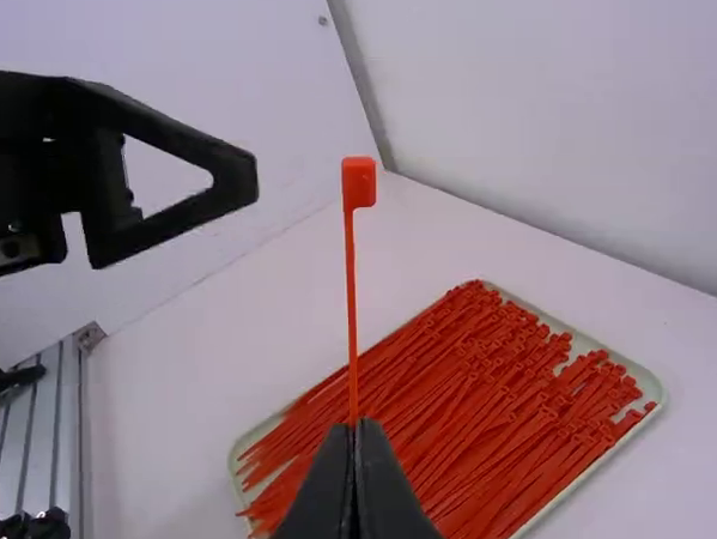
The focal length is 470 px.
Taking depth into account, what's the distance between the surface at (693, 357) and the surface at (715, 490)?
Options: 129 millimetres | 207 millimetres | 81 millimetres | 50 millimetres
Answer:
129 millimetres
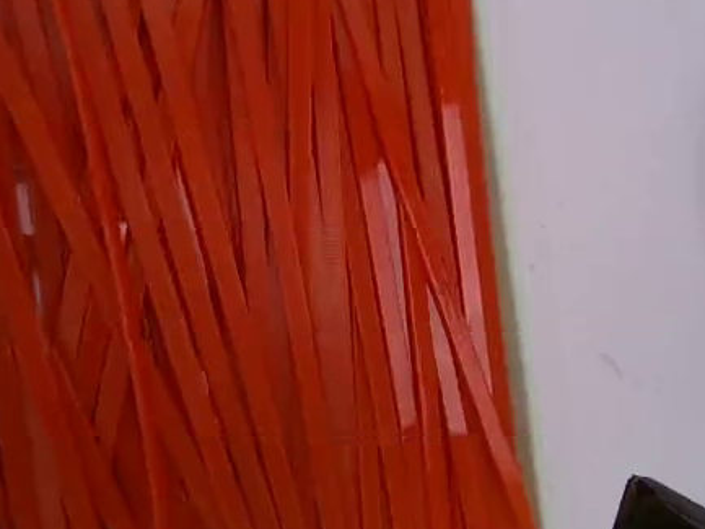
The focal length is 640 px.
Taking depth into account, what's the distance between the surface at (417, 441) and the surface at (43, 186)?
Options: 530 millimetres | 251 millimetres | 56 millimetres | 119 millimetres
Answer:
119 millimetres
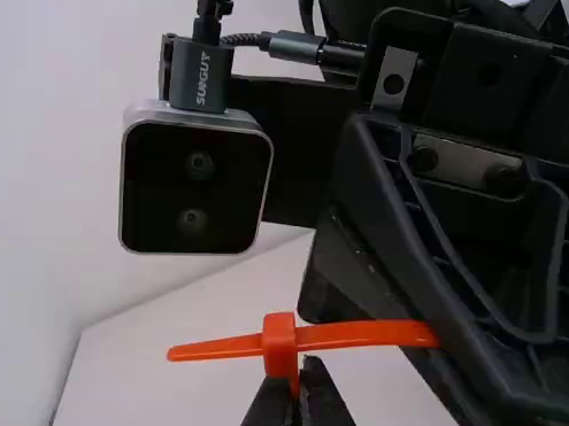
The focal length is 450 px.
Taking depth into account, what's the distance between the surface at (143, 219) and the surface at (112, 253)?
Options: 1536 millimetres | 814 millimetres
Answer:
814 millimetres
